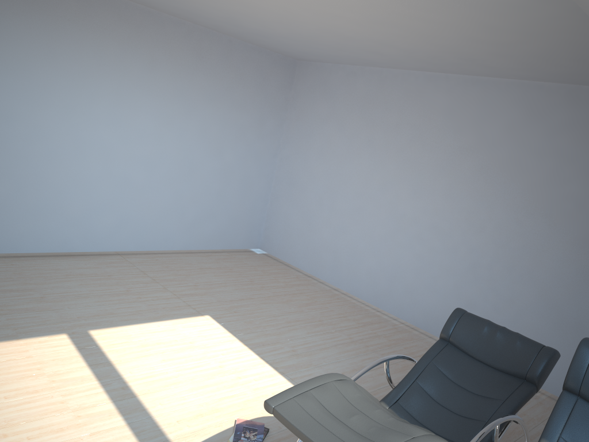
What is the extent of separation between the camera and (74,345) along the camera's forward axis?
3.96 m

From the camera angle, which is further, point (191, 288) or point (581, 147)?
point (191, 288)

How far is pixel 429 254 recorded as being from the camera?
5.89 meters

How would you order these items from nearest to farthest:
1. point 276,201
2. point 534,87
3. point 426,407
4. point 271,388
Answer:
point 426,407 → point 271,388 → point 534,87 → point 276,201

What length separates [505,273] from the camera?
5.26 meters

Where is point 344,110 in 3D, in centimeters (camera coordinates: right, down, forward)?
(67, -148, 683)

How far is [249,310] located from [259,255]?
92.5 inches

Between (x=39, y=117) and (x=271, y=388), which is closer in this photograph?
(x=271, y=388)

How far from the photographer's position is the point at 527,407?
4.61 meters

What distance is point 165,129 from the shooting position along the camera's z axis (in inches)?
249

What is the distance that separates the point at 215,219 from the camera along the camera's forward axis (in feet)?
23.8

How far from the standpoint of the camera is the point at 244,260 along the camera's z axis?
7.28 metres

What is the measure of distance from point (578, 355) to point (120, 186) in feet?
16.8

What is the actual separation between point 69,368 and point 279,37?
4.08 metres

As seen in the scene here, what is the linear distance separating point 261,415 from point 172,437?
68 centimetres

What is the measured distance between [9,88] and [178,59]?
192cm

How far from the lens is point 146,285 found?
5.54m

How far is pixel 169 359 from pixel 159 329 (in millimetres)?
545

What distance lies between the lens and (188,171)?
6.72 m

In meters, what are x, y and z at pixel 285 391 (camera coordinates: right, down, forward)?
(-0.04, 0.86, 2.56)

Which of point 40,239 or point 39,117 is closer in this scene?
point 39,117

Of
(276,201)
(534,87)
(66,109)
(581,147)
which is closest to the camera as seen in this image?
(581,147)

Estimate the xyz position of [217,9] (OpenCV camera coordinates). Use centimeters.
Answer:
(-76, -207, 501)
